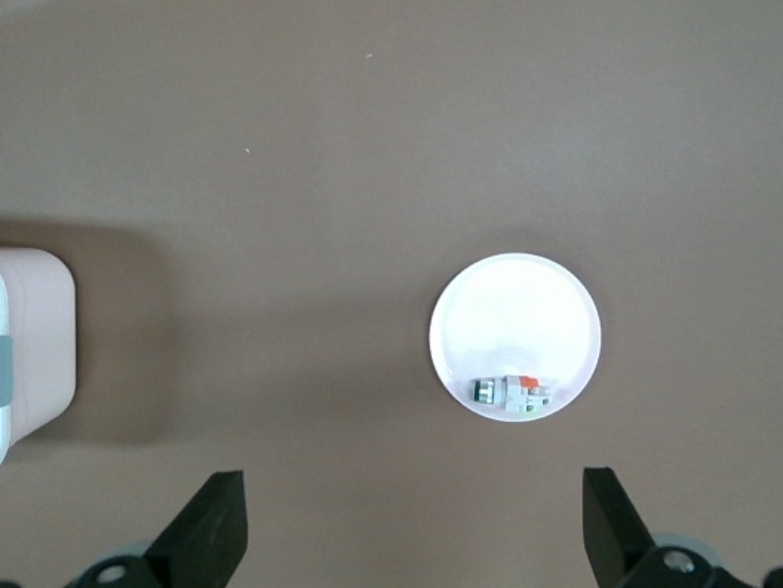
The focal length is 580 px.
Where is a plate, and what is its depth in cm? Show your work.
Location: (516, 314)
Endpoints: (430, 337), (599, 337)
Apparent size = 599 − 430 = 169 px
True size ≈ 18.4 cm
Distance from the camera = focal length × true size ÷ apparent size = 580 × 18.4 ÷ 169 = 63.1 cm
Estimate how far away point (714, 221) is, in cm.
61.7
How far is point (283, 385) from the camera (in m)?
0.652
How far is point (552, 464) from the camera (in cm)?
64.9
